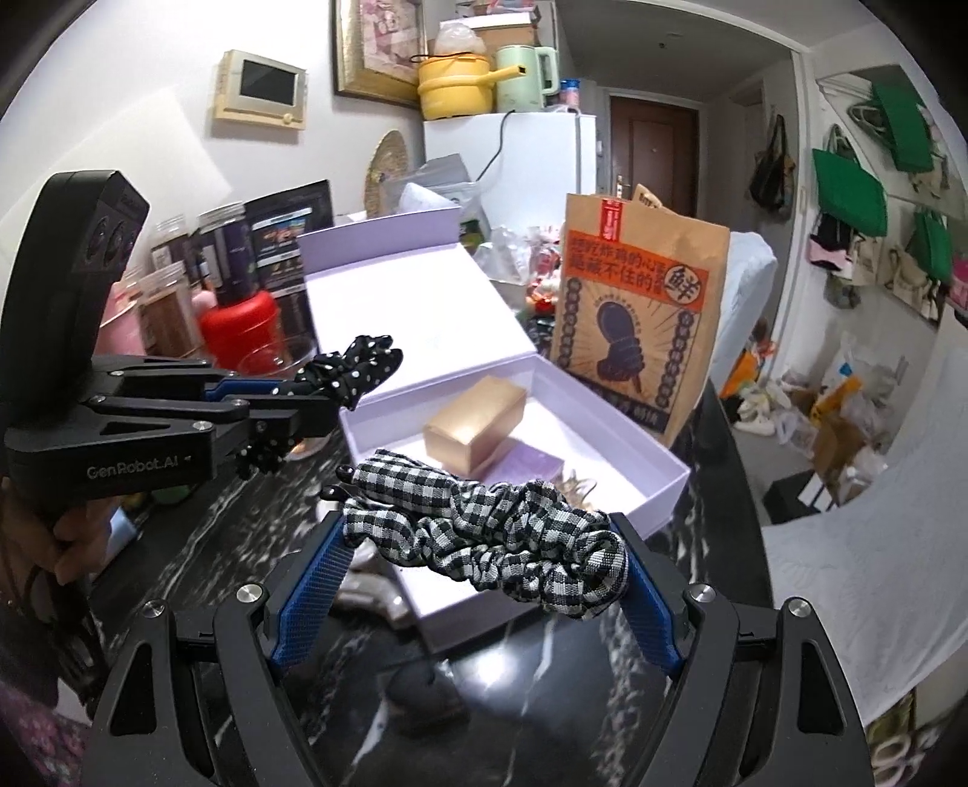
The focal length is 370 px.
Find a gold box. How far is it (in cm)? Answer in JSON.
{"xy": [478, 424], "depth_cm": 29.8}
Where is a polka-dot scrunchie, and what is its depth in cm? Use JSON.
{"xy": [357, 367], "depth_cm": 16.5}
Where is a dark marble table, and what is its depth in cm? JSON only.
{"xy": [545, 697], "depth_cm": 17.8}
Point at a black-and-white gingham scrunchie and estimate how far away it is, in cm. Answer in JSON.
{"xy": [484, 521], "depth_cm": 10.0}
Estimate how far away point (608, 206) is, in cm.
27.2
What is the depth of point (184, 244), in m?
0.329
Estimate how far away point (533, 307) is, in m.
0.533
